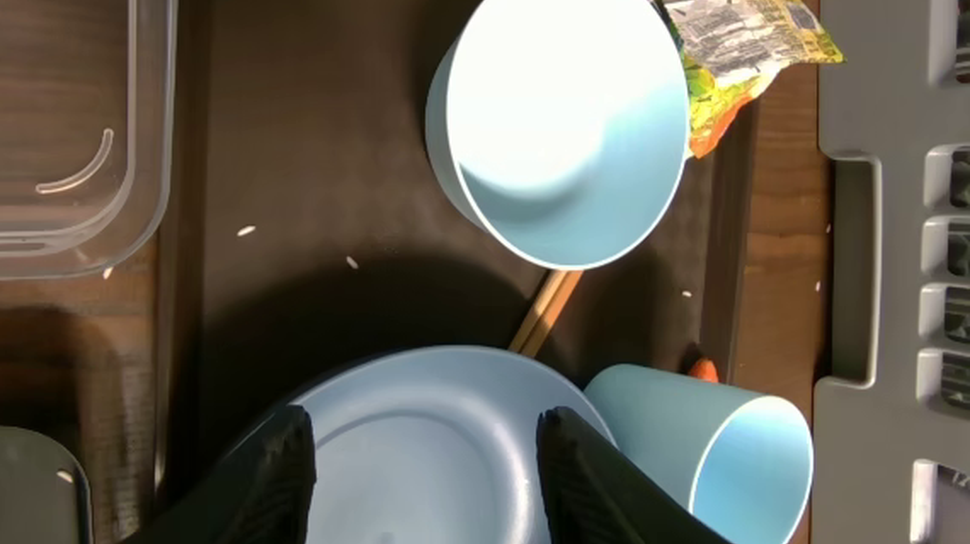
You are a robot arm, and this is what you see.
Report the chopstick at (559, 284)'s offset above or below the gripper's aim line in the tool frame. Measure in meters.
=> Down 0.068 meters
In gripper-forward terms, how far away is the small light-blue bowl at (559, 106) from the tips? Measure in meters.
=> 0.193 meters
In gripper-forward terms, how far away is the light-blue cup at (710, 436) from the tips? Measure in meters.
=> 0.091 meters
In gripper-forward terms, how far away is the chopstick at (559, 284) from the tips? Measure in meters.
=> 0.167 meters
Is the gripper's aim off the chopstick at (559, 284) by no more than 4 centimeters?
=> No
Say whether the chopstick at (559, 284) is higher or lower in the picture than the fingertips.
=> Higher
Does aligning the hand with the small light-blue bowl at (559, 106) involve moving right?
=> Yes
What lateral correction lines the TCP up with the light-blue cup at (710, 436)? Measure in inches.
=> Right 4.4 inches
